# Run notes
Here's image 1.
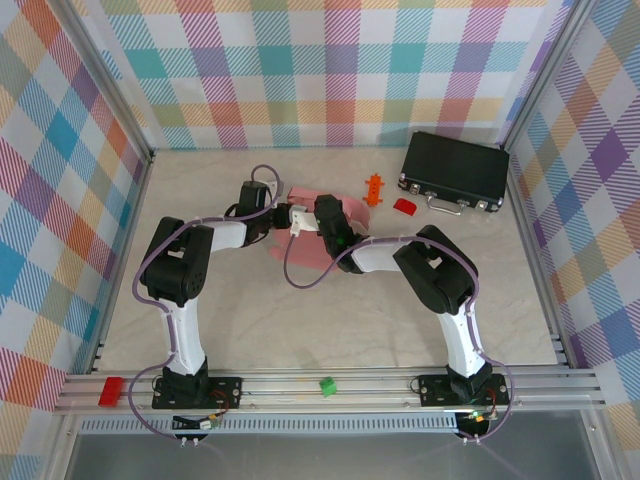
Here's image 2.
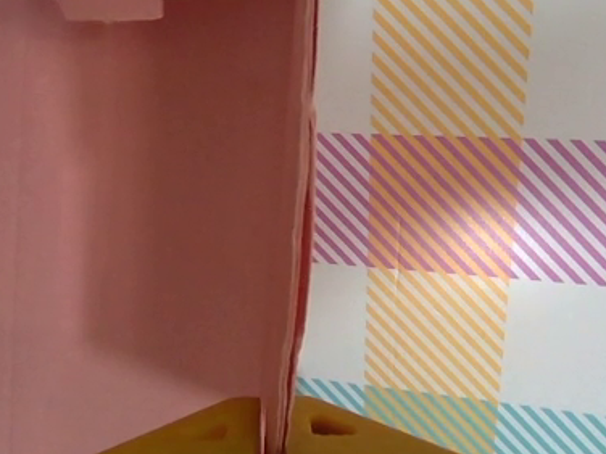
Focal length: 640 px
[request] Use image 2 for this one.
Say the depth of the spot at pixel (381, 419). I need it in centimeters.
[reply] Approximately 44.5 cm.
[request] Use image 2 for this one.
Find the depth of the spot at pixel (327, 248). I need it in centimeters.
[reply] Approximately 41.3 cm.
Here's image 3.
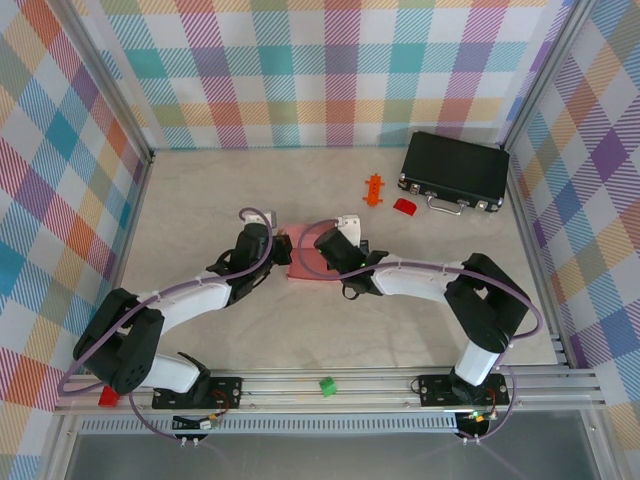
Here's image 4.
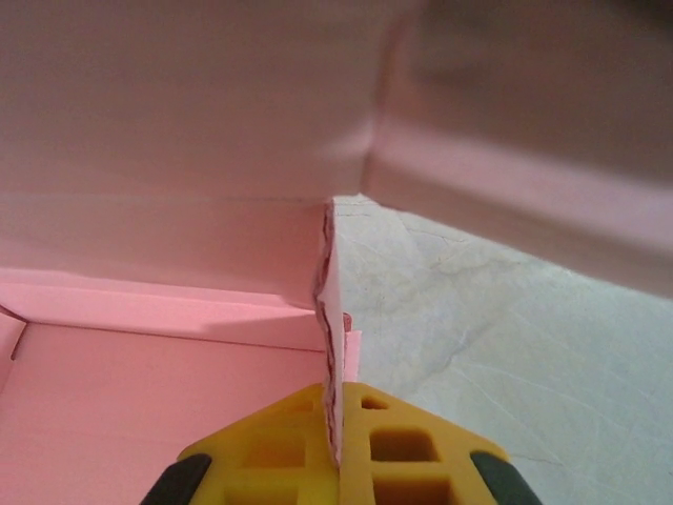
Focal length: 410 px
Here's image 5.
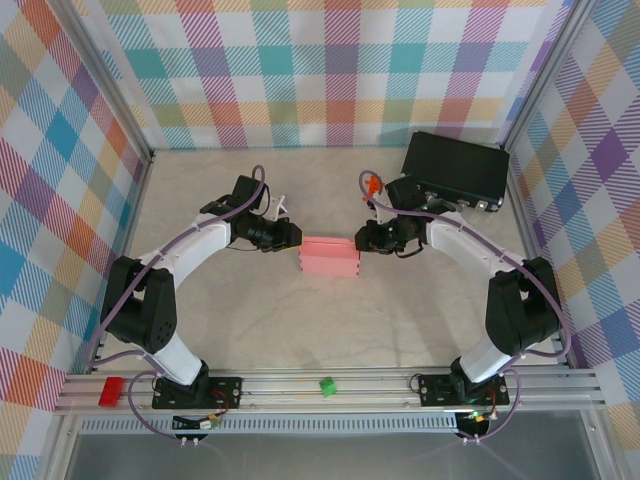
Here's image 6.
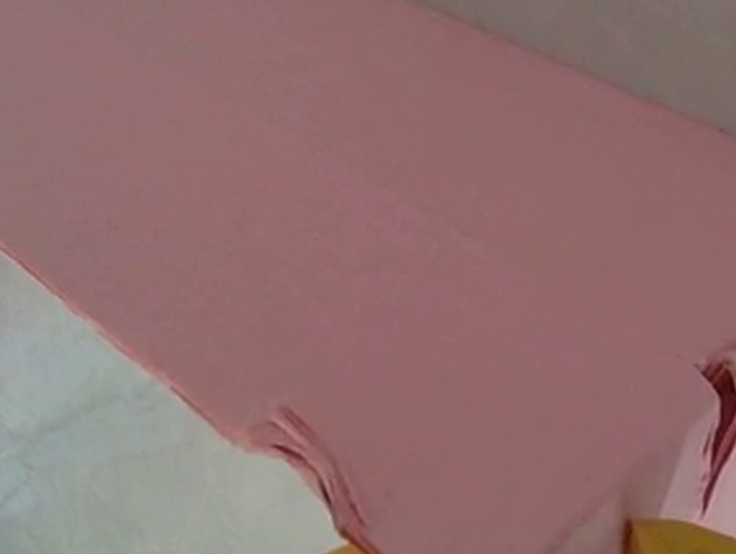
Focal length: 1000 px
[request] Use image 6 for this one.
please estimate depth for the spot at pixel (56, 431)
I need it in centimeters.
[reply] Estimated at 40.6 cm.
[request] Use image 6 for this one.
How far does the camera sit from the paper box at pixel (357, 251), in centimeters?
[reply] About 11.6 cm from the camera.
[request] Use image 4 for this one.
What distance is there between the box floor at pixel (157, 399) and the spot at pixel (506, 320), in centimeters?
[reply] Looks like 15.4 cm.
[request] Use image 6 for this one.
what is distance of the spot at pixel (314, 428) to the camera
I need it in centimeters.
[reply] It's 8.9 cm away.
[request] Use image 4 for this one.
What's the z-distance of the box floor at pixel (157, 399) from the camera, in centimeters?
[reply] About 17.2 cm.
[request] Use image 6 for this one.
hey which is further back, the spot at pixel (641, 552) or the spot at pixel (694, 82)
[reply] The spot at pixel (694, 82) is further away.
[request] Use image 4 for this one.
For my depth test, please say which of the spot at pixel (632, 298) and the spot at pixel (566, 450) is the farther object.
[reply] I'd go with the spot at pixel (632, 298).
